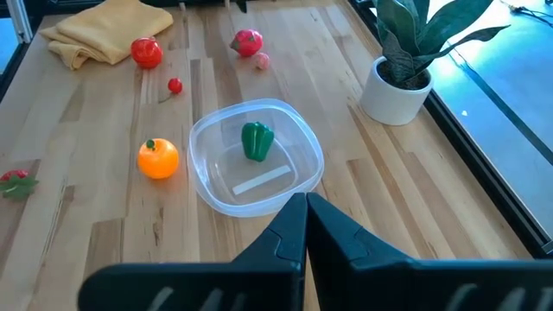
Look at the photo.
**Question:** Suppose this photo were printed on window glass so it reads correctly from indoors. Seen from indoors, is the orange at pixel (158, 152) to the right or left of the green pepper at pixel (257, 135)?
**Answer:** left

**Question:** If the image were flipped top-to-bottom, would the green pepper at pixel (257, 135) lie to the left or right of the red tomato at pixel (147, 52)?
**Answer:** right

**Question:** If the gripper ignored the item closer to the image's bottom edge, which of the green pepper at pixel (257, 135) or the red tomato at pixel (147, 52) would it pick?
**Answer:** the red tomato

